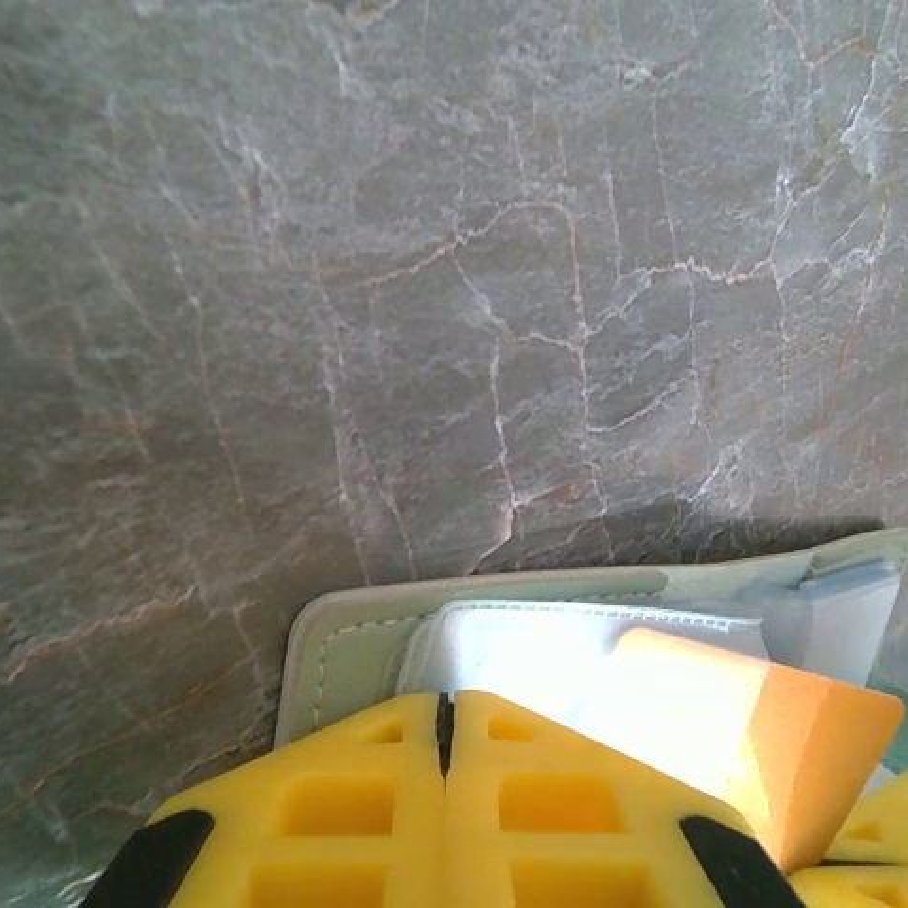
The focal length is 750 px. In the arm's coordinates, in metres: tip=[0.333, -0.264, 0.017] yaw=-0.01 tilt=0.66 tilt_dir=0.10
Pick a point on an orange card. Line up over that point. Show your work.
Orange card: at (793, 727)
Where the gripper would land: (418, 708)
Offset right in the picture ≈ 0.047 m
Offset up in the picture ≈ -0.011 m
Picture right, in the arm's axes = (cos(yaw), sin(yaw)) = (cos(-0.01), sin(-0.01)) = (1.000, -0.010)
Picture up, in the arm's axes = (-sin(yaw), cos(yaw)) = (0.010, 1.000)
Move = offset right · picture right + offset up · picture up = 0.047 · (1.000, -0.010) + (-0.011) · (0.010, 1.000) = (0.047, -0.011) m
New position = tip + move = (0.333, -0.264) + (0.047, -0.011) = (0.380, -0.275) m
Length of the move = √(0.047² + (-0.011)²) = 0.048 m
Lined up before the move (within 0.02 m)? 0.048 ≥ 0.02, so no
